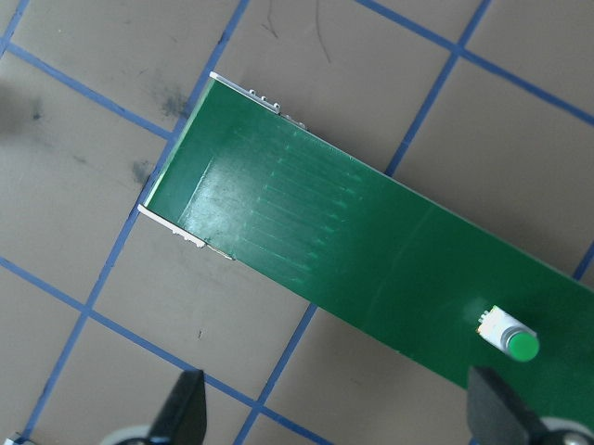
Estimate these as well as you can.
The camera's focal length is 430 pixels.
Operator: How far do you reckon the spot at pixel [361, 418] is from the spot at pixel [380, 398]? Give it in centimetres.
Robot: 3.4 cm
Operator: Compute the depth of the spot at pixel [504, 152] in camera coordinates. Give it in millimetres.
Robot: 481 mm
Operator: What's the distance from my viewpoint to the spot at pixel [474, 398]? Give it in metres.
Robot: 0.139 m
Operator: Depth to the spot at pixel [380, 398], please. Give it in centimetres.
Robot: 50.6 cm
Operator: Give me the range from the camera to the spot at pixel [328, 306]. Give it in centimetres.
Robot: 43.6 cm
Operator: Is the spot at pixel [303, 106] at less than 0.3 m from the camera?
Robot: no
